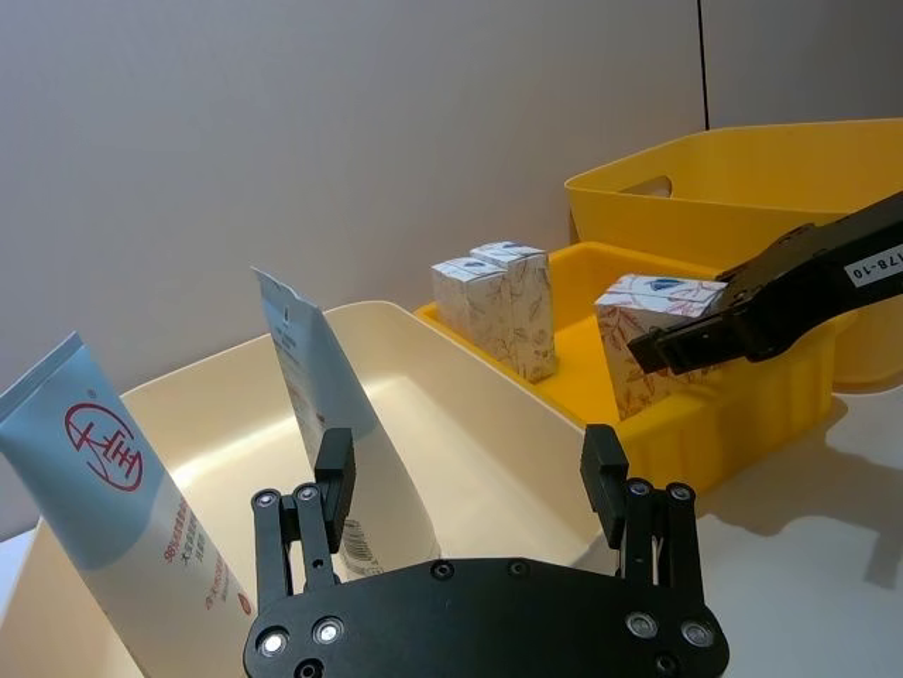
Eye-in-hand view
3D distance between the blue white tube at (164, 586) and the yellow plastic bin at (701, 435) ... 24.2 centimeters.
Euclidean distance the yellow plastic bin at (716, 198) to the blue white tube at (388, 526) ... 51.2 centimeters.
